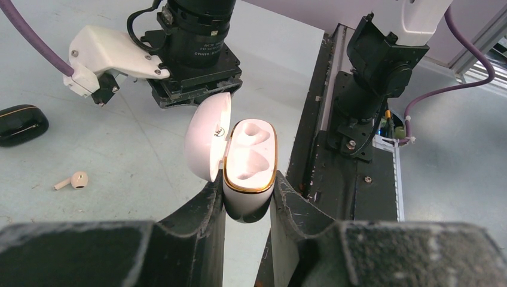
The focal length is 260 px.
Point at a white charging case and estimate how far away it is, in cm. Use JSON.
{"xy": [245, 149], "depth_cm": 11.5}
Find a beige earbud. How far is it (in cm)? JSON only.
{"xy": [78, 180], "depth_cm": 26.3}
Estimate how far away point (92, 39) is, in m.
0.212
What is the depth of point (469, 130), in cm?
47.8
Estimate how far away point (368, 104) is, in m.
0.378
